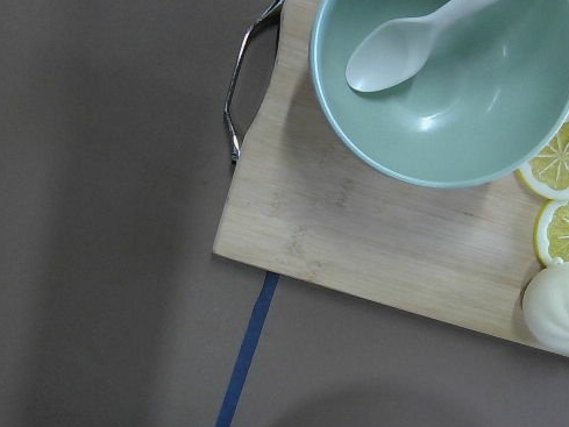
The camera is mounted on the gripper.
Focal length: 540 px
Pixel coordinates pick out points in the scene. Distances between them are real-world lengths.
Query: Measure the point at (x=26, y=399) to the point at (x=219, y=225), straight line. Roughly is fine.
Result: 18cm.
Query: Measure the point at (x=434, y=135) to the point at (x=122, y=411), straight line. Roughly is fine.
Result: 27cm.
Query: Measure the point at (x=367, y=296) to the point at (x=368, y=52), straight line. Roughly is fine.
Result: 16cm.
